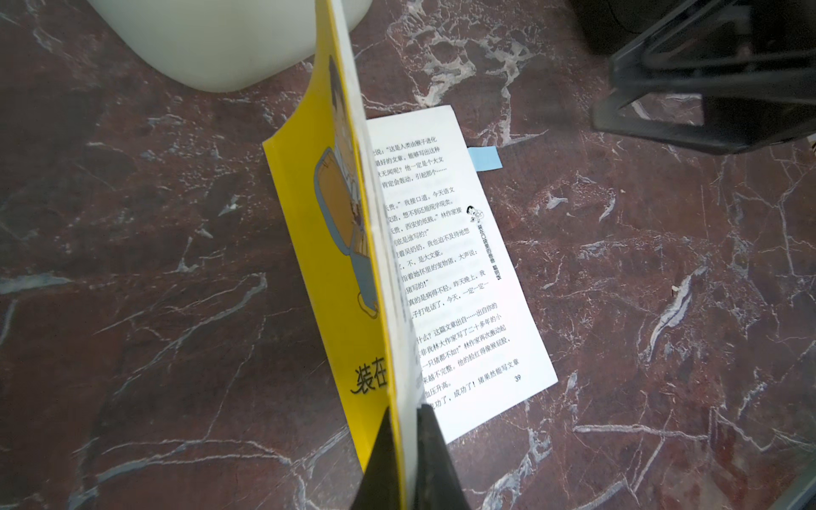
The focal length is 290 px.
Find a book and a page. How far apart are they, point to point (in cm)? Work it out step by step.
Book: pixel (429, 332), depth ≈ 20.0 cm
Page: pixel (483, 353), depth ≈ 20.9 cm
Gap in the image plane ≈ 4.4 cm
Depth gap = 20.9 − 20.0 = 0.9 cm
Distance = √(gap in the image plane² + depth gap²) = √(4.4² + 0.9²) = 4.5 cm
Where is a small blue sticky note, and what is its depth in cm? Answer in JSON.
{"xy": [483, 154], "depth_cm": 24.5}
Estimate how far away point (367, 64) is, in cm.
23.2
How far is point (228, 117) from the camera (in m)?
0.196
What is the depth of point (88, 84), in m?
0.177
